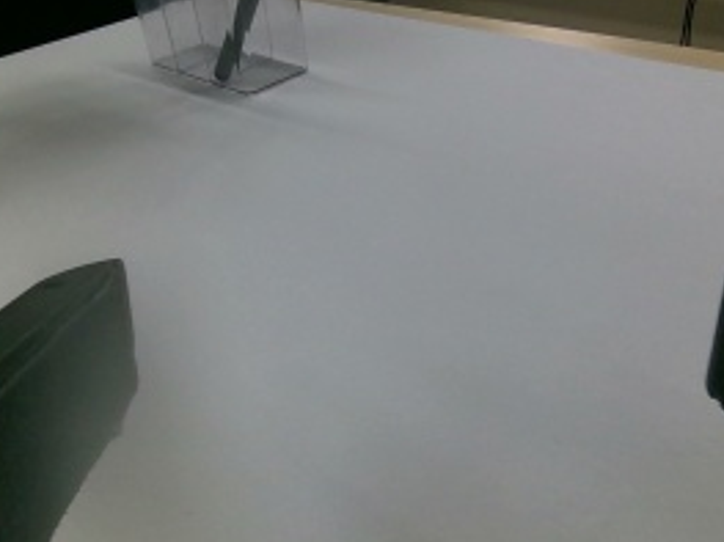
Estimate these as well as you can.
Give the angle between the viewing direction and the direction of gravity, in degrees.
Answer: 52
